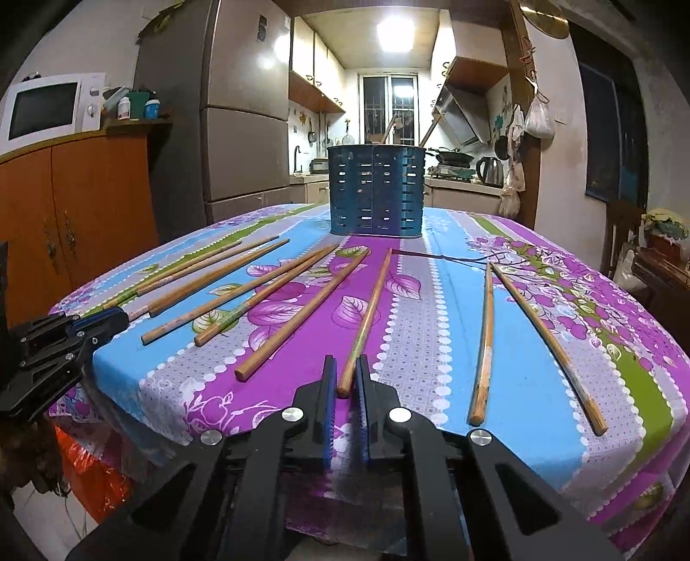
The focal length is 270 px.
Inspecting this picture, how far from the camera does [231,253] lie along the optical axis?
332 millimetres

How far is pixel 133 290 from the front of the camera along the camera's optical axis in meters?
0.228

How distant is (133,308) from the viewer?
7.85 inches

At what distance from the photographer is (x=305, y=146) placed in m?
2.772

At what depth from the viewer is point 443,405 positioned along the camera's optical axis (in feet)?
0.359

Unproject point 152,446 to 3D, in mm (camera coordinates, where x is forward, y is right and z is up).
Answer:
(128, -134, -107)

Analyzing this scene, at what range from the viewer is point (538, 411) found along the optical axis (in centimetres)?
9.4

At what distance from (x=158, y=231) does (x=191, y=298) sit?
100.8 cm

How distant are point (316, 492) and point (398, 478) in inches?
1.42

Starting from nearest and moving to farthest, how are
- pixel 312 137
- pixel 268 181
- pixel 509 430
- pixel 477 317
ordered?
1. pixel 509 430
2. pixel 477 317
3. pixel 268 181
4. pixel 312 137

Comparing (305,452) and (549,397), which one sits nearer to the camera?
(305,452)

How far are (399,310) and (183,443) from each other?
169mm

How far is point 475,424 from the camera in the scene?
0.096 meters

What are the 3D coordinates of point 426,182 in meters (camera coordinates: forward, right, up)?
(1.509, 0.522, 0.700)

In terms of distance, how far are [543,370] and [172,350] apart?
0.233 m

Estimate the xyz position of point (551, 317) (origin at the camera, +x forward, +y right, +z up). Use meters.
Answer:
(0.168, 0.171, -0.019)

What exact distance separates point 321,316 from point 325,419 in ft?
0.360

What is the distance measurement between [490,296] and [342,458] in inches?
7.05

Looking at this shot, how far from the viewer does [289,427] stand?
0.074 m

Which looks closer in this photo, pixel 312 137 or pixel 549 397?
pixel 549 397

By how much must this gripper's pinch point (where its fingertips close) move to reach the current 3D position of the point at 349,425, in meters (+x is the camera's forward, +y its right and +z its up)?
(-0.027, 0.001, -0.018)

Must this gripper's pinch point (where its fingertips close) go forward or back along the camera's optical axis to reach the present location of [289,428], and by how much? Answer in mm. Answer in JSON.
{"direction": "back", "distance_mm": 56}

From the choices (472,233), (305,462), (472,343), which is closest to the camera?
(305,462)

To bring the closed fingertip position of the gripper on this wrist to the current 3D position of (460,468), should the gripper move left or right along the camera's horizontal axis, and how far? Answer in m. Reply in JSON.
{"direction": "right", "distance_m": 0.035}

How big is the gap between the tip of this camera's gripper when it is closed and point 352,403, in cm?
2.0

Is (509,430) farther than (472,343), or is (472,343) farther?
(472,343)

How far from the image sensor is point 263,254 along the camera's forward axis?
0.324 metres
